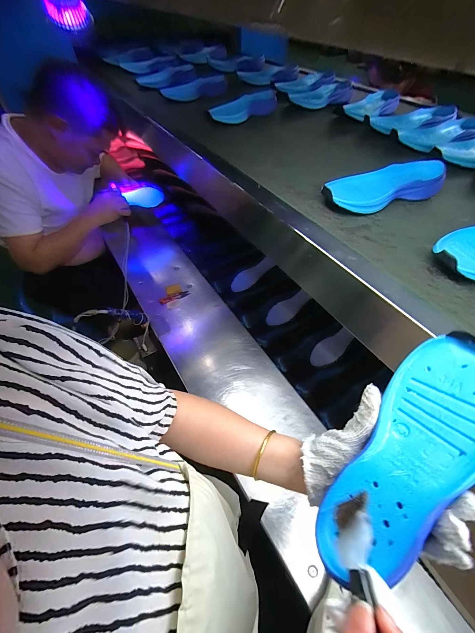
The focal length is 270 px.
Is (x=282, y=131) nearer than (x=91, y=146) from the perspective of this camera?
Yes

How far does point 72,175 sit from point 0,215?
0.271 meters

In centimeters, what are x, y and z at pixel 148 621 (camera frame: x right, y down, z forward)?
(-5.6, 19.2, 16.8)

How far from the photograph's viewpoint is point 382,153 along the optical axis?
2.149 ft

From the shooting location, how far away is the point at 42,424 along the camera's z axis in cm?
17.5

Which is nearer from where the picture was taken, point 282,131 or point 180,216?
point 282,131

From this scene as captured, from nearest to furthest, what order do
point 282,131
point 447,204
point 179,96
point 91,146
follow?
1. point 447,204
2. point 282,131
3. point 91,146
4. point 179,96

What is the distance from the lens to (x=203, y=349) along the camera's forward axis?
2.633 feet

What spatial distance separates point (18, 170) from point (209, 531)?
1.112 meters

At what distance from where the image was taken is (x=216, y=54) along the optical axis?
136.3cm

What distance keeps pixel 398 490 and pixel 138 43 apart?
190.0cm

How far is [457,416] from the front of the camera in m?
0.242

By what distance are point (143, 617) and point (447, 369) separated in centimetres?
30.5

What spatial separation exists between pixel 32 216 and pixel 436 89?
5.706 feet

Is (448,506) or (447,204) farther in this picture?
(447,204)

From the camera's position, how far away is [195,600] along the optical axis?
19.3 centimetres

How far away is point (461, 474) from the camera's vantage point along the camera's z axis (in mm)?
223

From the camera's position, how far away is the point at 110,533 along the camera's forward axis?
0.557 feet

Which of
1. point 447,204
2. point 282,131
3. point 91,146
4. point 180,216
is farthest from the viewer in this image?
point 180,216

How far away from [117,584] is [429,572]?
2.011 ft

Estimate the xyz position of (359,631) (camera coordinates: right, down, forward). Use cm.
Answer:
(8.0, 20.7, 17.5)

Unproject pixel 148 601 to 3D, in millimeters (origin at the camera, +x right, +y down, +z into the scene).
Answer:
(-58, 188, 175)

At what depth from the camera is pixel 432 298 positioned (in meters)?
0.349
